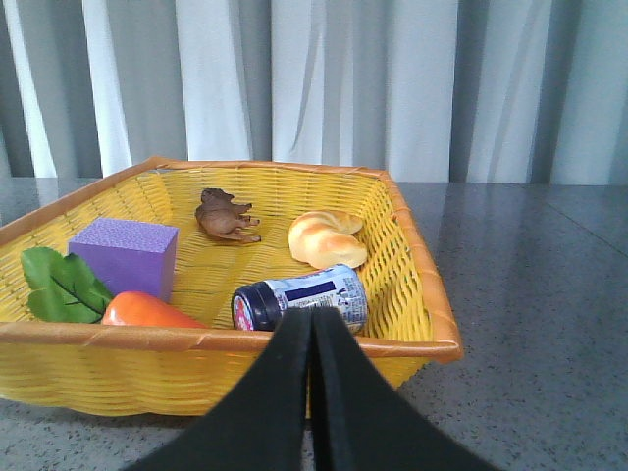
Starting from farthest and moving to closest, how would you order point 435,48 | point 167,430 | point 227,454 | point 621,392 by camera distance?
point 435,48 > point 621,392 > point 167,430 > point 227,454

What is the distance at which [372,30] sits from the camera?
705 millimetres

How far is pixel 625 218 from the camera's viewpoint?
62.0cm

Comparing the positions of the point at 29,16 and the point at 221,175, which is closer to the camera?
the point at 221,175

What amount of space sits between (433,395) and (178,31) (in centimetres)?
61.4

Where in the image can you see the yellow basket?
(412,339)

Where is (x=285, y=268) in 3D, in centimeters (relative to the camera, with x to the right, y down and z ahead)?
(-2.4, 4.1, 44.8)

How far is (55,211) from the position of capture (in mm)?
382

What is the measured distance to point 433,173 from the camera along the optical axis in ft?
2.508

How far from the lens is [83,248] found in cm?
31.7

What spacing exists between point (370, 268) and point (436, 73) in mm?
408

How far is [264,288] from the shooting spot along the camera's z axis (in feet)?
0.985

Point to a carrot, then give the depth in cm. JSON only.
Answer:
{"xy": [148, 310], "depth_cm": 29.0}

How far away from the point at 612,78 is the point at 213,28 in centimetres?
58.2

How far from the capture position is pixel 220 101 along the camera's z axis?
0.723m

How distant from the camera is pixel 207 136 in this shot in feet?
2.447

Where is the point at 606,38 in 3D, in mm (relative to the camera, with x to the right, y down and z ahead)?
(423, -265, 695)

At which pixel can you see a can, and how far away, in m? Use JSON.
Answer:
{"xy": [301, 299], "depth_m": 0.295}

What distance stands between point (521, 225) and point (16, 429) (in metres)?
0.540

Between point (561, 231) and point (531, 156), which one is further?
point (531, 156)

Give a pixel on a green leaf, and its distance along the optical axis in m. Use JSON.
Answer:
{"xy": [62, 287], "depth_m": 0.298}
